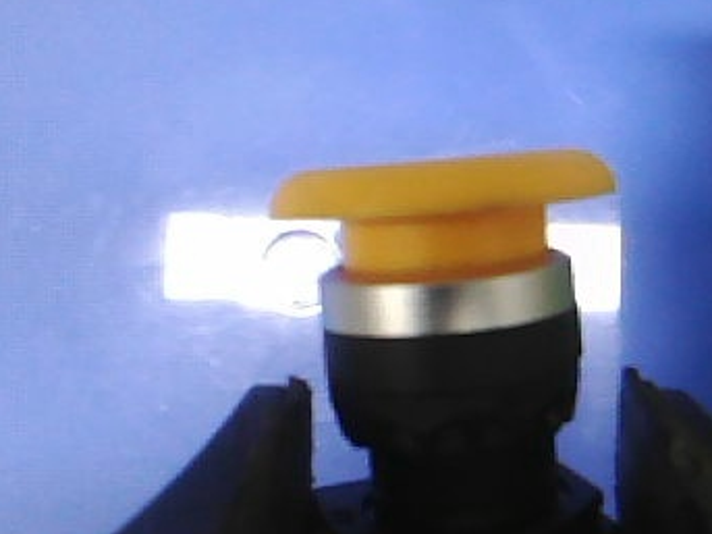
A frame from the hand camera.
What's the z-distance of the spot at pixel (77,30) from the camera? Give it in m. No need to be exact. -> 0.21 metres
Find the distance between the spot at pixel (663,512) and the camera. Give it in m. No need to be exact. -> 0.10 metres
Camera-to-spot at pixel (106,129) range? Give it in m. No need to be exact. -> 0.21 metres
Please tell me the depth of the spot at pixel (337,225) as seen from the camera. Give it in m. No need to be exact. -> 0.20 metres
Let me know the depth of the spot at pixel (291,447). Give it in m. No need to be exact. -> 0.11 metres
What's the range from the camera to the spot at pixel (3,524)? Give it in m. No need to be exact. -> 0.21 metres
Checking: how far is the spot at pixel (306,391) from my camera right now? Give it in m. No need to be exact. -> 0.12 metres
